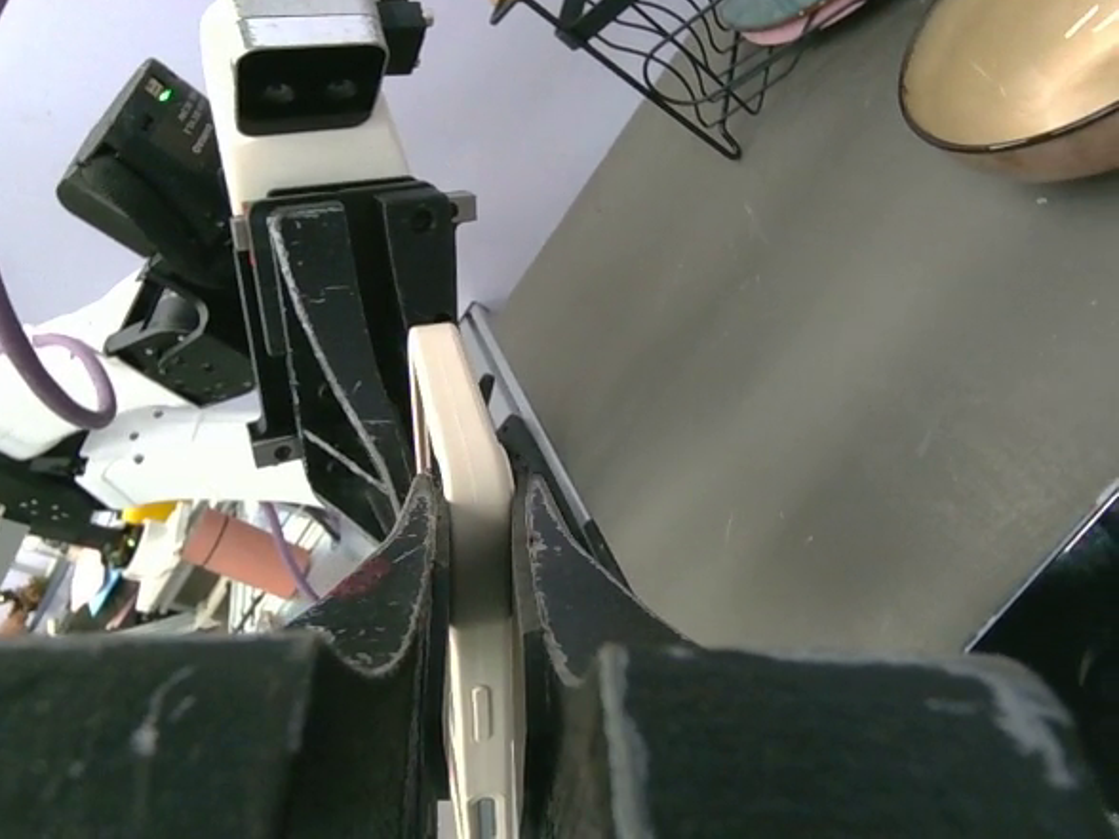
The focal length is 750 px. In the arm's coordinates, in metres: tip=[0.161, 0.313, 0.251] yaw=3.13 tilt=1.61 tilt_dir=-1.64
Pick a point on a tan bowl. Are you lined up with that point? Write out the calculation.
Tan bowl: at (1011, 63)
Going straight down, the gripper lands at: (1031, 741)
Gap right in the picture ≈ 0.134 m (measured in the arm's xy plane; from this camera angle, the point appears left of the landing spot)
Gap up in the picture ≈ 0.257 m
Picture right, in the arm's axes = (cos(yaw), sin(yaw)) = (cos(3.13), sin(3.13)) = (-1.000, 0.012)
Picture up, in the arm's axes = (-sin(yaw), cos(yaw)) = (-0.012, -1.000)
Move = gap right × picture right + gap up × picture up = 0.134 × (-1.000, 0.012) + 0.257 × (-0.012, -1.000) = (-0.137, -0.255) m
Goal = tip + move = (0.161, 0.313) + (-0.137, -0.255) = (0.024, 0.058) m
Distance to move = √((-0.137)² + (-0.255)²) = 0.289 m
Lined up (within 0.02 m)? 0.289 ≥ 0.02, so no
